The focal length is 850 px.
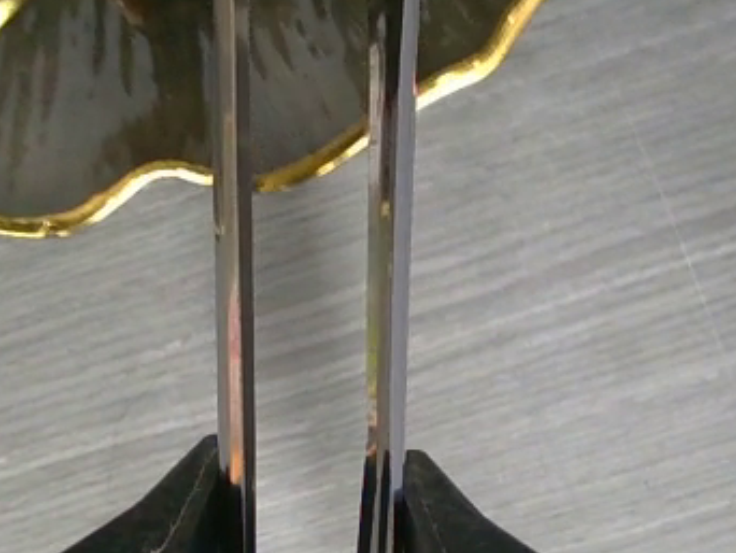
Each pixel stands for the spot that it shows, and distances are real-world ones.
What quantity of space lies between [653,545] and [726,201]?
3.59 inches

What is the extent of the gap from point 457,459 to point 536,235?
60mm

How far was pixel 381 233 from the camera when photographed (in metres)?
0.198

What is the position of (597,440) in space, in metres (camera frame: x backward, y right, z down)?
(-0.214, 0.058, 0.042)

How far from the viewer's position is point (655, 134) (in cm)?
19.8

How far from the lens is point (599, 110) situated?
19.7 centimetres

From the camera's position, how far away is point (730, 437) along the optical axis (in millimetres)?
216

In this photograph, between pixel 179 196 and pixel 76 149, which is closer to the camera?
pixel 76 149

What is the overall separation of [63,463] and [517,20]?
0.150 meters

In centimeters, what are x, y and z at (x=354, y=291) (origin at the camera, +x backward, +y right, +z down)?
(-20.3, -0.3, 0.4)

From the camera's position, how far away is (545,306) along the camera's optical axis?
20.6 cm

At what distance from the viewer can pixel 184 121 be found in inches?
6.34

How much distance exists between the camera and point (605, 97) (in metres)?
0.196

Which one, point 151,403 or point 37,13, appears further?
point 151,403

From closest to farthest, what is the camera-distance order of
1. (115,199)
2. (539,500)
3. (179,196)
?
(115,199) → (179,196) → (539,500)

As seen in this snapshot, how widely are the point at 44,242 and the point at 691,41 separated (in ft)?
0.504

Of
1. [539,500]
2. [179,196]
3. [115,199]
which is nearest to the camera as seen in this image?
[115,199]

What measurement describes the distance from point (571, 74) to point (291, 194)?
68 millimetres

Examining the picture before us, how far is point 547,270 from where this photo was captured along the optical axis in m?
0.204

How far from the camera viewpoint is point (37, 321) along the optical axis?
0.659 ft

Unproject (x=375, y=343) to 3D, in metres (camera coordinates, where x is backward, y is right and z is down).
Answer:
(-0.205, 0.002, 0.017)
